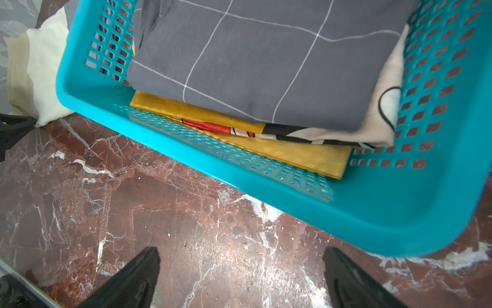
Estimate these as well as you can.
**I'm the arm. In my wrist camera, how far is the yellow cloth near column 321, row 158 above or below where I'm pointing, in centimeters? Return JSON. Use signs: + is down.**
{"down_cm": -1.4}

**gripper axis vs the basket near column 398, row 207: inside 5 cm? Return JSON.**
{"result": false}

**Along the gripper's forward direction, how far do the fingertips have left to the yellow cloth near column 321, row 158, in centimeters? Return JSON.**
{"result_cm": 7.8}

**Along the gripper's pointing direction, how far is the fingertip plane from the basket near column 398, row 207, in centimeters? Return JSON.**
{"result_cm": 1.4}

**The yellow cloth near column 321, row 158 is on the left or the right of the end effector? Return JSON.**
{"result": "right"}

